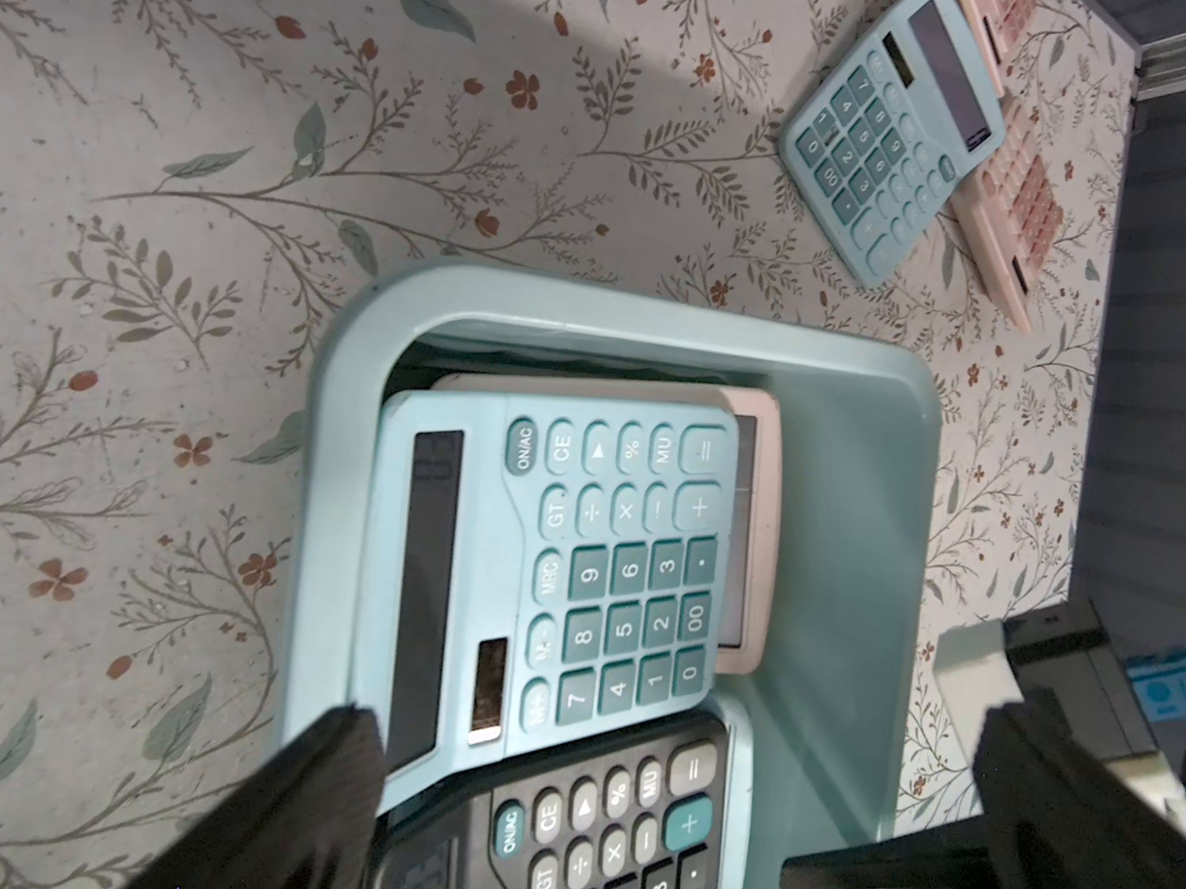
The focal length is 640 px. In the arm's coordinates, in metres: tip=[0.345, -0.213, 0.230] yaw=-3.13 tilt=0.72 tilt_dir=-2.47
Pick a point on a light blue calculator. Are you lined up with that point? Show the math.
Light blue calculator: pixel (901, 121)
Going straight down, the gripper lands at: (447, 537)
Gap right in the image ≈ 0.302 m
Gap up in the image ≈ 0.184 m
Image right, in the arm's axes = (cos(yaw), sin(yaw)) = (cos(-3.13), sin(-3.13)) = (-1.000, -0.012)
Image up, in the arm's axes = (-sin(yaw), cos(yaw)) = (0.012, -1.000)
Move = gap right × image right + gap up × image up = 0.302 × (-1.000, -0.012) + 0.184 × (0.012, -1.000) = (-0.300, -0.188) m
Goal = tip + move = (0.345, -0.213) + (-0.300, -0.188) = (0.045, -0.401) m
Length of the move = √((-0.300)² + (-0.188)²) = 0.354 m
Lined up (within 0.02 m)? 0.354 ≥ 0.02, so no
